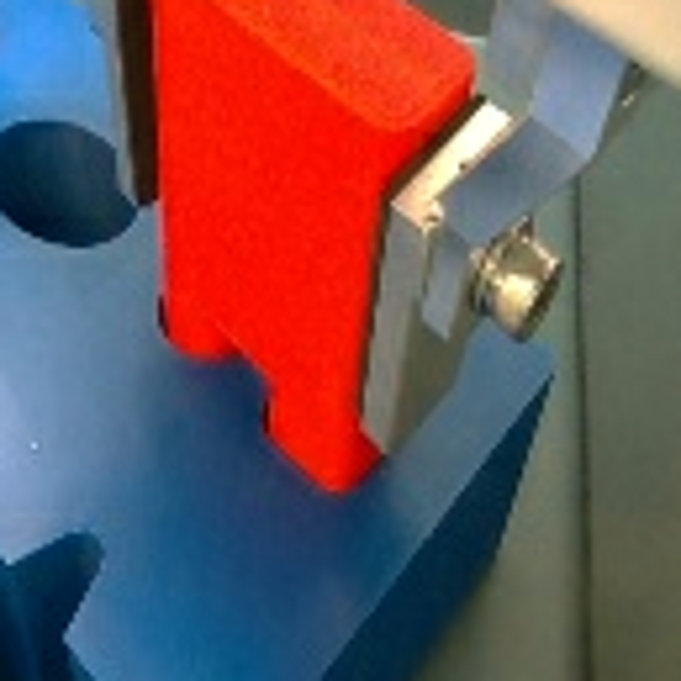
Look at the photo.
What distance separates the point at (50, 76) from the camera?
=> About 21.8 centimetres.
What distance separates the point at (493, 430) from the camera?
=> About 16.4 centimetres.
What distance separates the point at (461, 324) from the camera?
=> About 11.8 centimetres.
